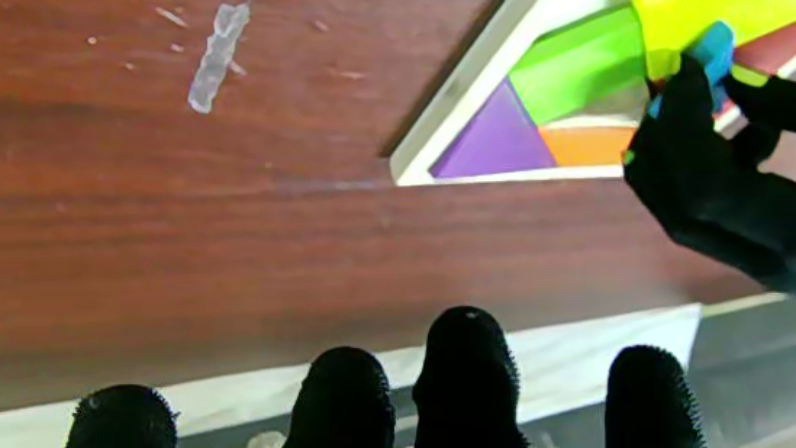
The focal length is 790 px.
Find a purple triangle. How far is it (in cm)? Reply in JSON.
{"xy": [500, 147], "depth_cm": 34.7}
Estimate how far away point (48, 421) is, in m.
0.509
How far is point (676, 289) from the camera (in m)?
0.754
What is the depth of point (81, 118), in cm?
25.4
